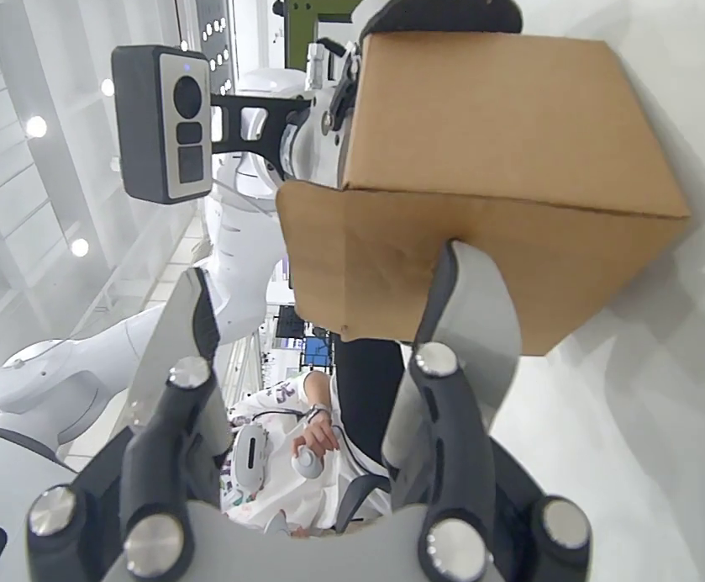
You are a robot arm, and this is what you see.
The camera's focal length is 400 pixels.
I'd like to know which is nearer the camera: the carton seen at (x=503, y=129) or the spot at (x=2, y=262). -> That would be the carton seen at (x=503, y=129).
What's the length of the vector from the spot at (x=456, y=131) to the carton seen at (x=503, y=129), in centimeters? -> My estimate is 1.3 cm.
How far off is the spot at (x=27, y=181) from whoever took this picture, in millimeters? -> Maybe 4214 mm.
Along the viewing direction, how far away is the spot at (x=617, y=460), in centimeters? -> Depth: 13.1 cm.
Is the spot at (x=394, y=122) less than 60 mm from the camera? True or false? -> False.
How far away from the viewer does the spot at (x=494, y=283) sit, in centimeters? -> 9.5 cm.
